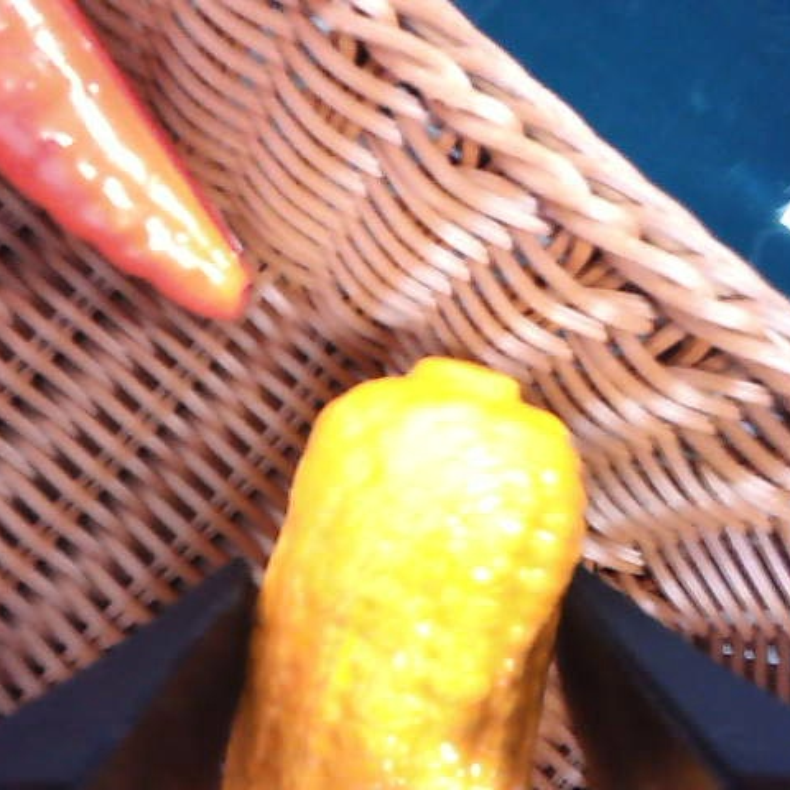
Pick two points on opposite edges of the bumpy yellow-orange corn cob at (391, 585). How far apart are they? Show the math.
True size ≈ 4.2 cm
Edges: (271, 559), (557, 622)
Apparent size = √((557 - 271)² + (622 - 559)²) = 293 px
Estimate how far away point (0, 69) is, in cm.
11.3
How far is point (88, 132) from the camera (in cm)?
12.0
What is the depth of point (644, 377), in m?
0.115
